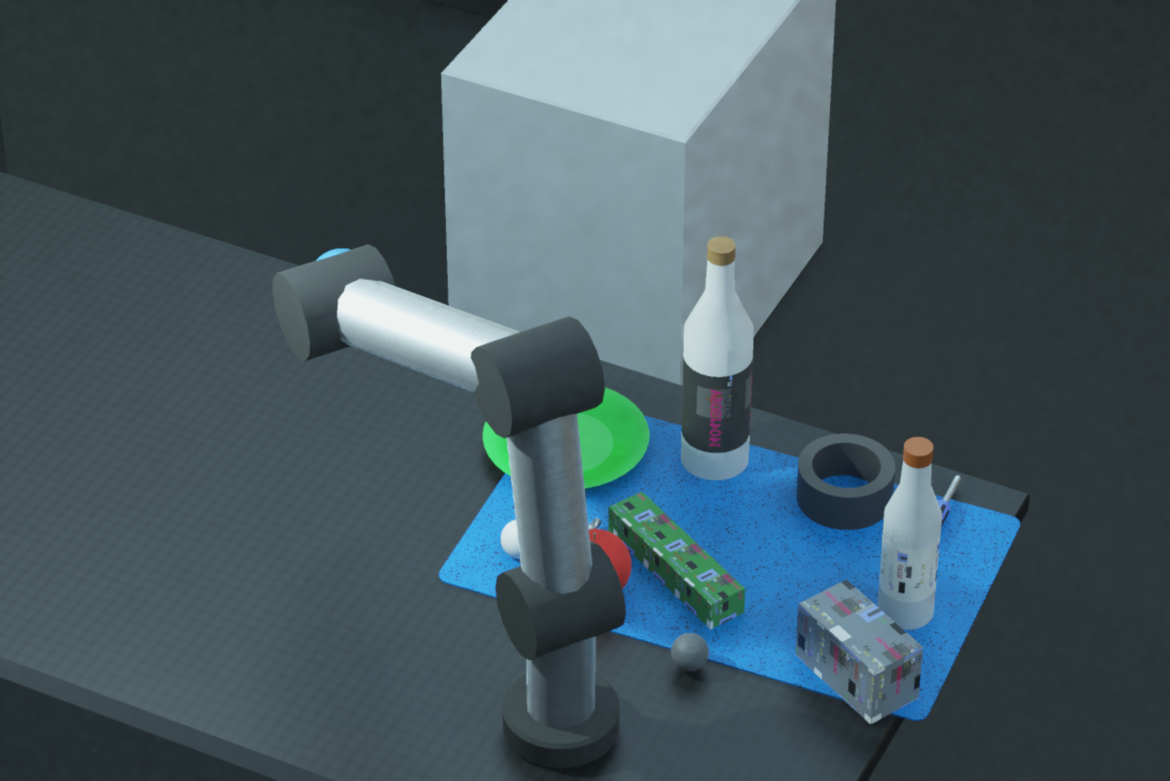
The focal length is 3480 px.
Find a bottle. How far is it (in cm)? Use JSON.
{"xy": [911, 541], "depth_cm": 361.7}
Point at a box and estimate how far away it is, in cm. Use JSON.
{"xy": [858, 651], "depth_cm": 356.3}
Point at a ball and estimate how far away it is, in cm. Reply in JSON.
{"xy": [689, 652], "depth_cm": 362.3}
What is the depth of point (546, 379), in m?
3.30
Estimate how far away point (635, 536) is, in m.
3.76
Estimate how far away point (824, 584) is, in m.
3.75
